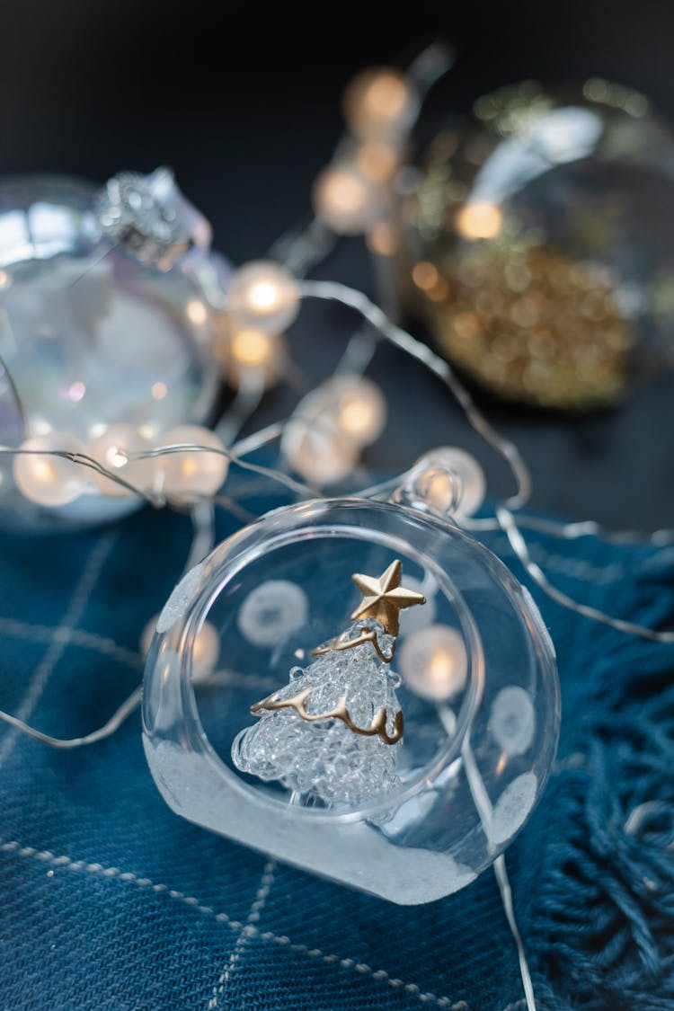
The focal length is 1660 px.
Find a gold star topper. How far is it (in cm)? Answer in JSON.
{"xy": [384, 598], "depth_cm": 31.9}
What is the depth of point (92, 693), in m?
0.373
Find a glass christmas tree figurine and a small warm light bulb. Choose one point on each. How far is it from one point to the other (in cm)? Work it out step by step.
Glass christmas tree figurine: at (336, 709), depth: about 31.7 cm
Small warm light bulb: at (433, 662), depth: about 34.3 cm
Difference across the image: about 2.1 cm
Depth difference = 34.3 - 31.7 = 2.6 cm
Distance = sqrt(difference across the image^2 + depth difference^2) = sqrt(2.1^2 + 2.6^2) = 3.3 cm
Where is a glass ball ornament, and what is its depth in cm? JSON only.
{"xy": [430, 671], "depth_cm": 34.3}
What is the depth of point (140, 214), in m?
0.365
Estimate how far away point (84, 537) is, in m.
0.404
